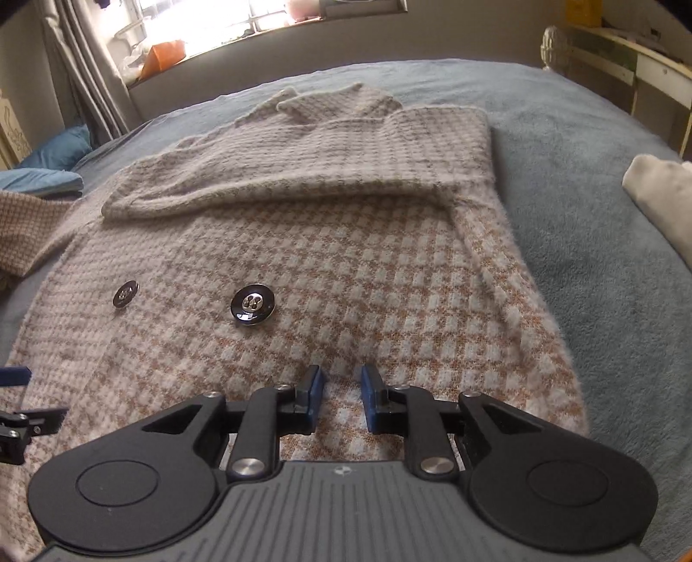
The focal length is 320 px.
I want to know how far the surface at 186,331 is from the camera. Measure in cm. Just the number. 18.4
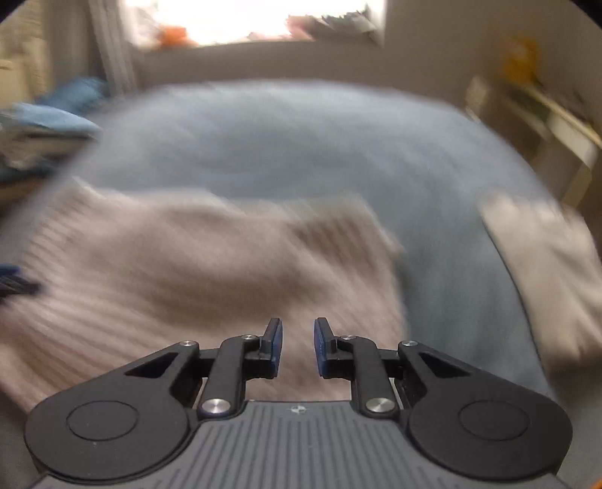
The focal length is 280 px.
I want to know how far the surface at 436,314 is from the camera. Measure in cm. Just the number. 24.3
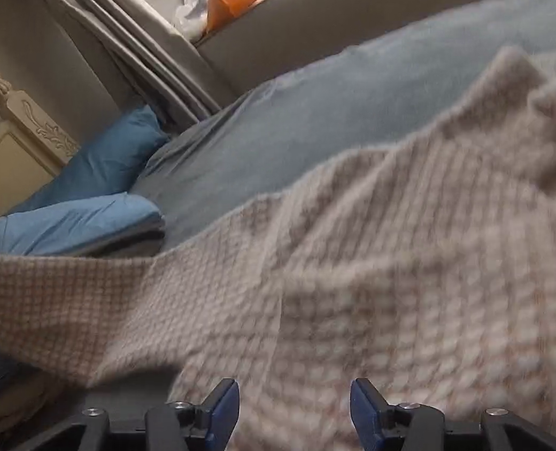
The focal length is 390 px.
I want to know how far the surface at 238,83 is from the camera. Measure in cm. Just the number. 152.1
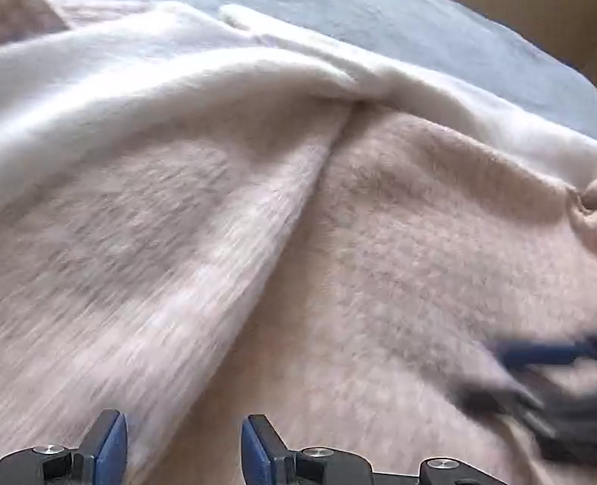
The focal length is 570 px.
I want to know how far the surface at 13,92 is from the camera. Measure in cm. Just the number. 18.9
